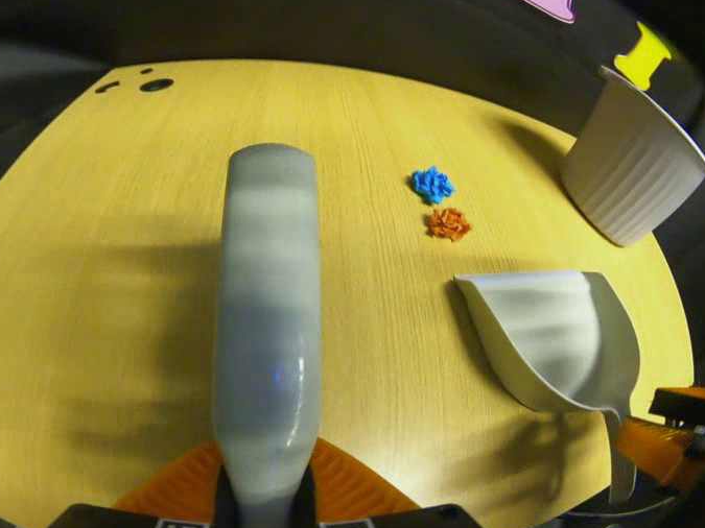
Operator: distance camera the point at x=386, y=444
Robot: about 18.7 cm
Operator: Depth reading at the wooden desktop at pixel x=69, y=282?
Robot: about 18.8 cm
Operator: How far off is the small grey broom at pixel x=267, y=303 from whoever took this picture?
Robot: about 10.4 cm
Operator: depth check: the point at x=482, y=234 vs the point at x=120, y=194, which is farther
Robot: the point at x=482, y=234
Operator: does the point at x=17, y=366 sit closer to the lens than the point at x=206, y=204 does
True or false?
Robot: true
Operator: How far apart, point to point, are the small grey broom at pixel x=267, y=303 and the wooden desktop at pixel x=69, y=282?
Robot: about 20.5 cm
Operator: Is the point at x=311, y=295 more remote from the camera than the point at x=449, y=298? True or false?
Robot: false
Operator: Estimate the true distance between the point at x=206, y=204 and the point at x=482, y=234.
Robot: about 26.5 cm
